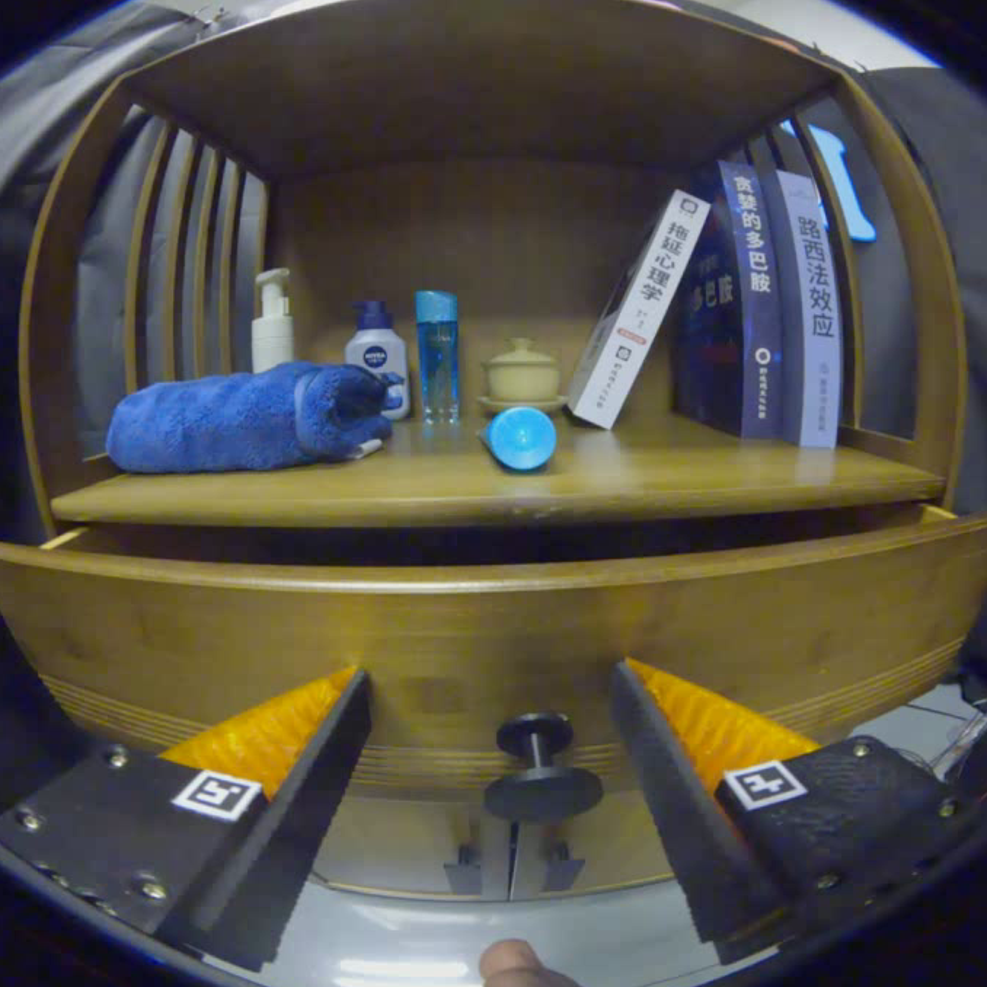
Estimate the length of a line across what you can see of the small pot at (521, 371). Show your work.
True span ≈ 6.6 cm
Edge pixels: (485, 370), (558, 370)
Span in the image = 558 - 485 = 73 px
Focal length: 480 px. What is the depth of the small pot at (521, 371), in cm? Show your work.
Distance = focal length * true span / span in the image = 480 * 6.6 / 73 = 43.4 cm
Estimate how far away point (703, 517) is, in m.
0.198
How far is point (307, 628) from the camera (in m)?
0.142
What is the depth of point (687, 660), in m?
0.147
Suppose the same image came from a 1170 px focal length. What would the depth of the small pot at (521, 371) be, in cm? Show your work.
Distance = focal length * true span / span in the image = 1170 * 6.6 / 73 = 105.8 cm
